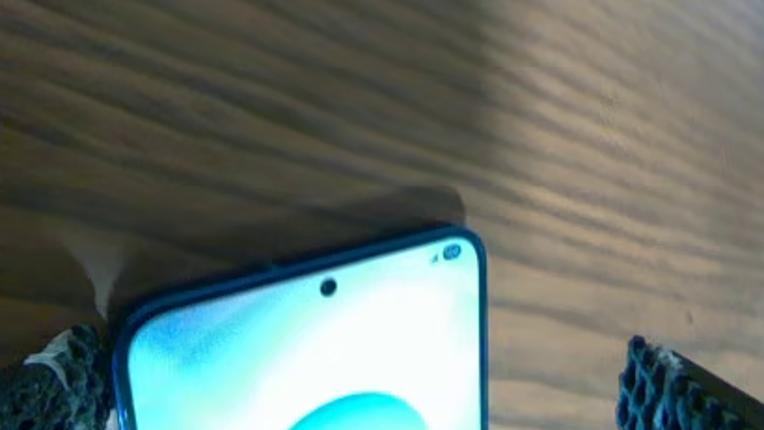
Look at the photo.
1. Am I, at my fingertips, closer than 0.05 m to the phone? Reply YES or NO.
YES
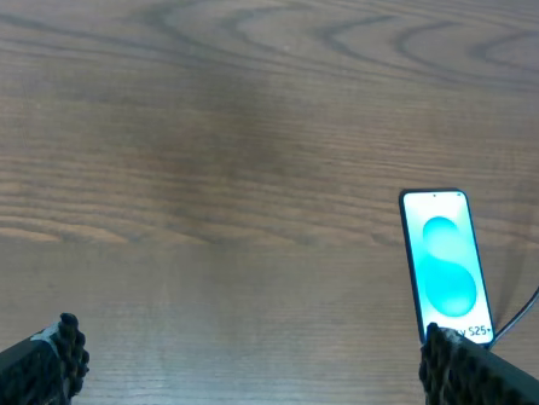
2. Am I, at my fingertips, closer than 0.9 m to the phone? Reply YES or NO.
YES
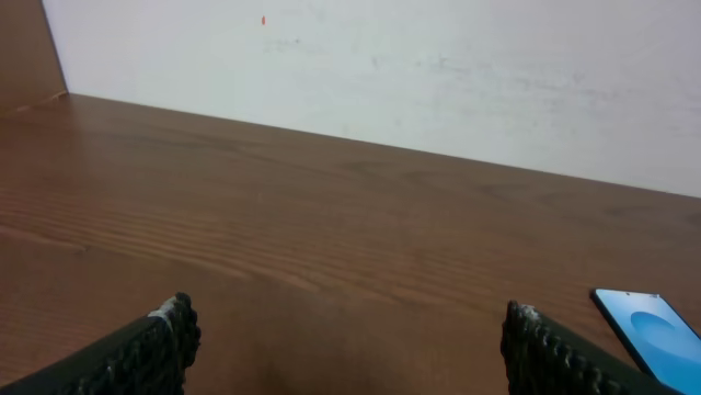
3. Am I, at my fingertips, closer than 0.8 m to the phone? Reply YES or NO.
YES
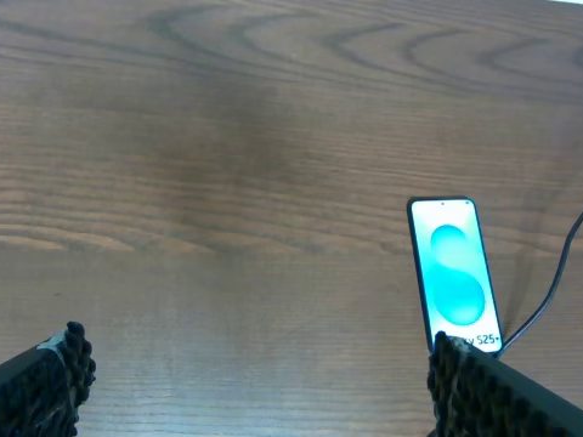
4. Am I, at my fingertips, closer than 0.16 m to the phone? Reply YES or NO.
NO
